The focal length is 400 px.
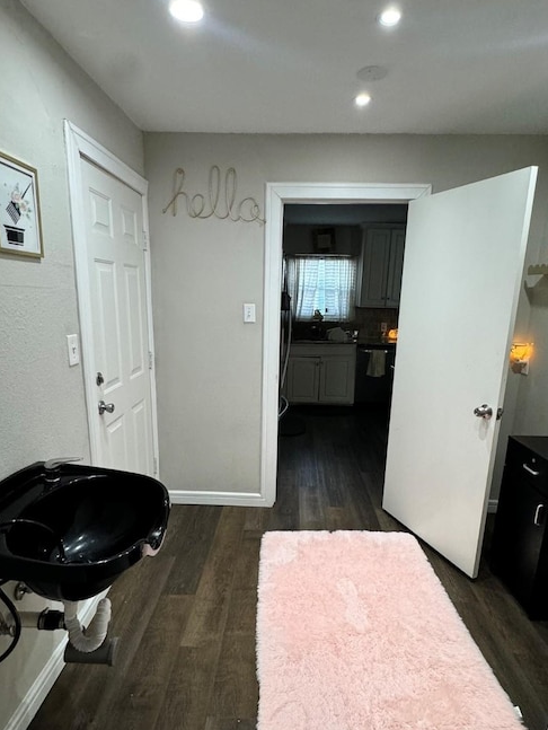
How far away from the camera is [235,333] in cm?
256

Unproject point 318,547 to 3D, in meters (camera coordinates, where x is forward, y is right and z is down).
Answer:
(2.24, 0.26, 1.07)

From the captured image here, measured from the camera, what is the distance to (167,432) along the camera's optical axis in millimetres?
2688

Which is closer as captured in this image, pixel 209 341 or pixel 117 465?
pixel 117 465

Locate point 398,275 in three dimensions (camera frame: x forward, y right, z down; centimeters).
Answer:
(505, 157, -109)

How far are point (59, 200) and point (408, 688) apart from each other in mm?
2234

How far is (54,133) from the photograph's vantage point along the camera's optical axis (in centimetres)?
153

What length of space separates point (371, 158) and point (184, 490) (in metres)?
2.41

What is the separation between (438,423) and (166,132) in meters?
2.27

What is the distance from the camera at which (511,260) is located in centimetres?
180

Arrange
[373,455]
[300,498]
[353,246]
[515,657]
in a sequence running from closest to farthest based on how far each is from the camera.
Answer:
[515,657], [300,498], [373,455], [353,246]

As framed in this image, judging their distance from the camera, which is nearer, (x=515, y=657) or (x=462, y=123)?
(x=515, y=657)

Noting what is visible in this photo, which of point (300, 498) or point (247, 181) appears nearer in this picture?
point (247, 181)

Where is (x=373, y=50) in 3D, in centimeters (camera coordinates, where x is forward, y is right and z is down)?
(153, 37, -114)

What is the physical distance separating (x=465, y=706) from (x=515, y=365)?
74.3 inches

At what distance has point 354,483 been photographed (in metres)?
3.09

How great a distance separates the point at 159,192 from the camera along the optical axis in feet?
8.01

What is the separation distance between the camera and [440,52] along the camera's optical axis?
154 cm

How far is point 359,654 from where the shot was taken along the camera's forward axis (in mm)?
1533

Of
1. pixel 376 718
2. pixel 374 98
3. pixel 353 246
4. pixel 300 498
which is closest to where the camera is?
pixel 376 718

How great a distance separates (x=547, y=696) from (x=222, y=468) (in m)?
1.99

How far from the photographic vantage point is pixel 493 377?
1884 mm

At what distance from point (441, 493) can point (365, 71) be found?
2051mm
